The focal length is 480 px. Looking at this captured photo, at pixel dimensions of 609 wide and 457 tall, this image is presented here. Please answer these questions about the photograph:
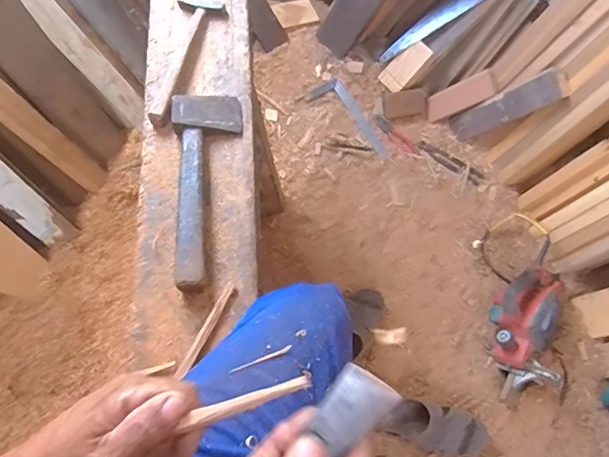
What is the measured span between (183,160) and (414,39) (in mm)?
1021

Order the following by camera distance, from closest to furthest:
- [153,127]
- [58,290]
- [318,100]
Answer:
[153,127] < [58,290] < [318,100]

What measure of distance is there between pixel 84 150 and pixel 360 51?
2.917ft

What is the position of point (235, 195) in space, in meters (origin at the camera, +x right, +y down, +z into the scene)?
(-0.108, -0.052, 0.750)

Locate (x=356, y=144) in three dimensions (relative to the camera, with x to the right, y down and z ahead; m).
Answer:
(0.158, -0.256, 1.469)

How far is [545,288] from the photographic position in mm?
1174

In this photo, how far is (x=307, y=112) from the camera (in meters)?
1.501

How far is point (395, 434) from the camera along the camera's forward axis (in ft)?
3.803

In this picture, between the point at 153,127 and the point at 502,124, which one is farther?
the point at 502,124

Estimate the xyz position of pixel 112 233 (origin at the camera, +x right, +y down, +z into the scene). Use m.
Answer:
(-0.475, 0.011, 1.193)

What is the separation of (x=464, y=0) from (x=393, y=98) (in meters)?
0.334

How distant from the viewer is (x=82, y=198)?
4.002 feet

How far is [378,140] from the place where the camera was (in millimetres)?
1472

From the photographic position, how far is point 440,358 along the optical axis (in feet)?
4.046

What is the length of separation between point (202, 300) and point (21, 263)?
59.1 centimetres

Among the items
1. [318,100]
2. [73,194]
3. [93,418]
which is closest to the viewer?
[93,418]

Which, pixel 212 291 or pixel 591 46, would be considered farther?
pixel 591 46

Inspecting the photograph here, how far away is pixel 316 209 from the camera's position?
1.386 meters

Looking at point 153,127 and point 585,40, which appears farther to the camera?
point 585,40

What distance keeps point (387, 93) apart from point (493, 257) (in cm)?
59.2

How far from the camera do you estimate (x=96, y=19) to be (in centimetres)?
123.2

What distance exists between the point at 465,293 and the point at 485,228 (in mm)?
210

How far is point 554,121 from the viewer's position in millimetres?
1227
